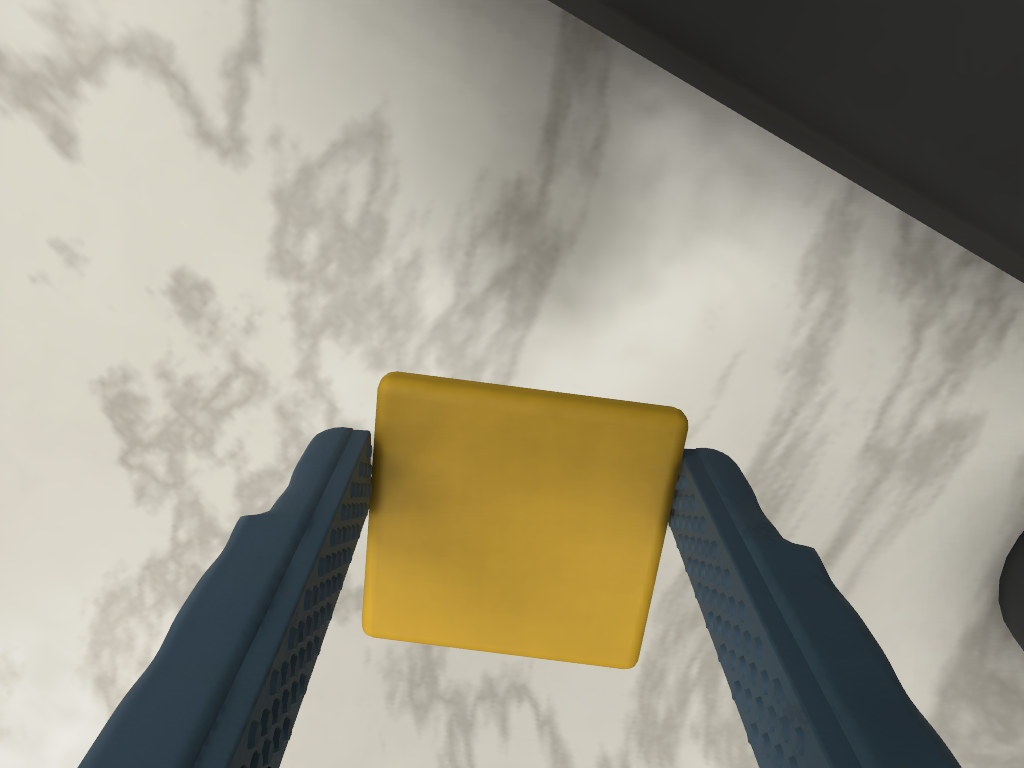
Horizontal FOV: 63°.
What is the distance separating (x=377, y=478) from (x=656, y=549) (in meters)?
0.06

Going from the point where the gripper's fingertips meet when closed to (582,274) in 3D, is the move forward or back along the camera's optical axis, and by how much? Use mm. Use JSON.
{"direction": "forward", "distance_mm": 109}

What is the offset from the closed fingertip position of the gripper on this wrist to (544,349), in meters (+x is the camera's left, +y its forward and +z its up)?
(-0.009, 0.120, 0.031)

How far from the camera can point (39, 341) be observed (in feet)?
0.98

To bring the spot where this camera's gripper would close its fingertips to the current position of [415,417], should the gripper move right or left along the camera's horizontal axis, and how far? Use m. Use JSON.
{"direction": "left", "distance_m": 0.020}

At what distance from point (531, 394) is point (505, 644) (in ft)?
0.18

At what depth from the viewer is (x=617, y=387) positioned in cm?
29.0

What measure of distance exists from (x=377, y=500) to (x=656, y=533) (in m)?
0.06

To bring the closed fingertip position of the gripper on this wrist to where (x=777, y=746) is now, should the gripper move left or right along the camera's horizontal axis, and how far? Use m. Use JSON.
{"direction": "right", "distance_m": 0.030}

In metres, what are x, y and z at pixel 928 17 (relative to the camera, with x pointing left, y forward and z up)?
(-0.077, 0.154, 0.068)

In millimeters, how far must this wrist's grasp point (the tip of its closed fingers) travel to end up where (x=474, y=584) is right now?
25

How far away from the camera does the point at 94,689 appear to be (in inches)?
13.93

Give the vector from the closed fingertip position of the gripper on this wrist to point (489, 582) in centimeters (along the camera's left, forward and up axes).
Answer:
(0.7, 0.2, -2.2)

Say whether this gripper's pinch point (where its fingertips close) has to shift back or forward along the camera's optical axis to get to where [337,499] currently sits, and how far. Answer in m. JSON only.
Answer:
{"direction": "back", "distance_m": 0.032}

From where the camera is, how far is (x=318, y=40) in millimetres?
256

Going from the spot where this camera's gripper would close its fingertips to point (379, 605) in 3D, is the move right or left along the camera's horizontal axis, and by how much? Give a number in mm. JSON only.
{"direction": "left", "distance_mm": 30}

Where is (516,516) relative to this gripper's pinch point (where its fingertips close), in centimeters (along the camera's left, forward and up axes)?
(0.1, -0.4, -0.8)

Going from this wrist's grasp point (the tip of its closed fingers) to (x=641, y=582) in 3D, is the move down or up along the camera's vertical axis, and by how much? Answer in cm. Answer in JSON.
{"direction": "down", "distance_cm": 2.2}

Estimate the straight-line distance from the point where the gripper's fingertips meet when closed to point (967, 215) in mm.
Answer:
106

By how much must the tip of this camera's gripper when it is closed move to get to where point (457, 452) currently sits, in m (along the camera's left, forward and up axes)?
(0.013, -0.008, 0.005)
